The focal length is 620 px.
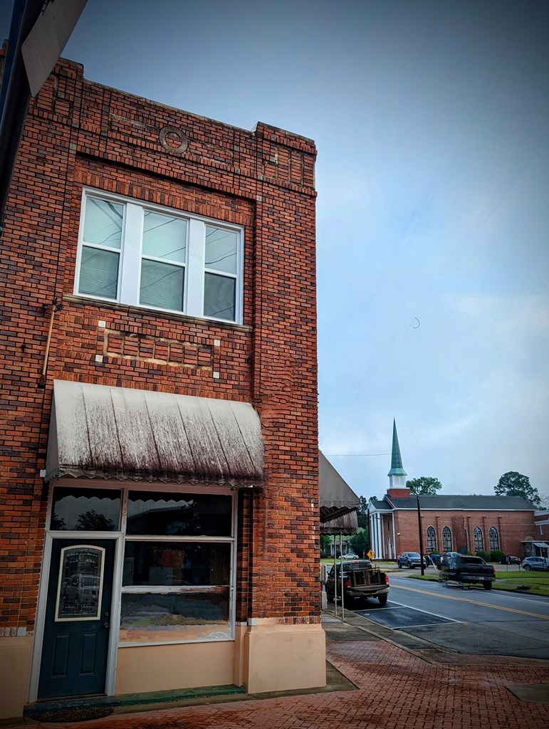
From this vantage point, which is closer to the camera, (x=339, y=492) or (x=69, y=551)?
(x=69, y=551)

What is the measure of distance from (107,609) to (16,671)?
140cm

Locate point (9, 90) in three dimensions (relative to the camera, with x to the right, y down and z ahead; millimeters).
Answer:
(-1774, -1839, 4121)

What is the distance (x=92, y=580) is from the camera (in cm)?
881

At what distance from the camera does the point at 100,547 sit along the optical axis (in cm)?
896

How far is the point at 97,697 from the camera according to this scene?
27.9 feet

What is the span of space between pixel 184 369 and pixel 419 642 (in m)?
9.59

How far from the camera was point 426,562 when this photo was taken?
55.9 m

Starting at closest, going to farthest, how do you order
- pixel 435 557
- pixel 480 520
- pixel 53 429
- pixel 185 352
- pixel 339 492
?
pixel 53 429
pixel 185 352
pixel 339 492
pixel 435 557
pixel 480 520

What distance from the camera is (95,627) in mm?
8695

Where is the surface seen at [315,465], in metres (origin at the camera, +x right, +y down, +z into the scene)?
(0.69, 1.72, 10.50)

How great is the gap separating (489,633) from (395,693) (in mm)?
8531

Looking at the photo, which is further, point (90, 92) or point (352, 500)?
point (352, 500)

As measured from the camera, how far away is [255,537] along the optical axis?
9734mm

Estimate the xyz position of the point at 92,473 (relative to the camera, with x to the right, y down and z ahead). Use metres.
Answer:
(-2.36, 1.41, 7.98)

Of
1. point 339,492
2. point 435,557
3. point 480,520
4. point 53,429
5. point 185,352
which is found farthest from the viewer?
point 480,520

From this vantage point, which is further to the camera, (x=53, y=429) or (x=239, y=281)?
(x=239, y=281)

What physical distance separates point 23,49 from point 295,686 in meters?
9.08

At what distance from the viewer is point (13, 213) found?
9.23 meters

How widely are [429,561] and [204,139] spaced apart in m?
54.4

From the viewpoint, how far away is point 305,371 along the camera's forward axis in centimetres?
1086

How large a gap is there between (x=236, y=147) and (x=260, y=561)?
24.0 feet

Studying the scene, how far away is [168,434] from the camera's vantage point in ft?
29.5
